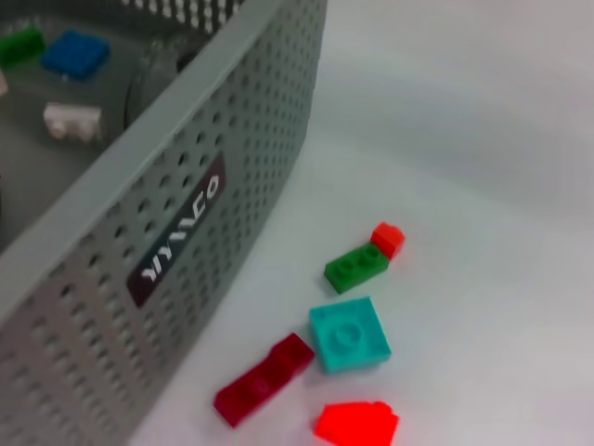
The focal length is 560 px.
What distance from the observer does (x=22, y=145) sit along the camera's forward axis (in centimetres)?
33.2

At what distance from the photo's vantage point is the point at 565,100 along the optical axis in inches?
15.67

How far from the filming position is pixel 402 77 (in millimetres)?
400

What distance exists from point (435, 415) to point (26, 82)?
0.310m

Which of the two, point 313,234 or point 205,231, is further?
point 313,234

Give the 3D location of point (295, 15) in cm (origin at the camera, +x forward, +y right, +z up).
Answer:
(22.4, 0.2, 8.3)

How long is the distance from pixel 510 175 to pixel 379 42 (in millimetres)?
143

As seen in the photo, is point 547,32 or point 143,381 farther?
point 547,32

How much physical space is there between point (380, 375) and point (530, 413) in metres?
0.071

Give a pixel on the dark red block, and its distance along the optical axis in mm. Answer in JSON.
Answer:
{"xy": [264, 379], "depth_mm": 257}

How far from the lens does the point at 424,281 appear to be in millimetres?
303

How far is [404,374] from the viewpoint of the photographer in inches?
10.71

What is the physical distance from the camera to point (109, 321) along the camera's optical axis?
167 mm

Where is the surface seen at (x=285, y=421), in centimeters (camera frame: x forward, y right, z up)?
(25.5, -0.2, -8.7)

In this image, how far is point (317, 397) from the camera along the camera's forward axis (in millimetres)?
262

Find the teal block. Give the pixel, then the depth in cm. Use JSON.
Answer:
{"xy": [349, 334], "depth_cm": 27.1}

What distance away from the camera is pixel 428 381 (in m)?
0.271

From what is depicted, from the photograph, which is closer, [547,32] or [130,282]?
[130,282]

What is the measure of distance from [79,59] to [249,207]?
7.43 inches
